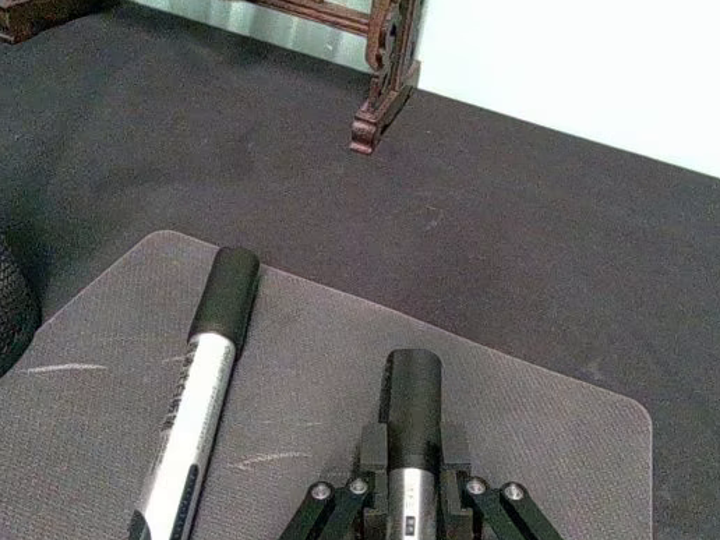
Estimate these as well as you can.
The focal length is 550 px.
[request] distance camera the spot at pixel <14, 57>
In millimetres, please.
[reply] approximately 356 mm
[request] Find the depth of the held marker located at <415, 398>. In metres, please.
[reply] approximately 0.159 m
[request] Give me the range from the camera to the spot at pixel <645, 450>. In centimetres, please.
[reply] approximately 20.0 cm
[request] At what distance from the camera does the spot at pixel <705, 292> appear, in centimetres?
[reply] approximately 26.6 cm
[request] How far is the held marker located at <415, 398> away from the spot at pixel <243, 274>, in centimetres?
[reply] approximately 9.4 cm
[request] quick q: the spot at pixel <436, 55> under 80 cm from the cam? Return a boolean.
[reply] true
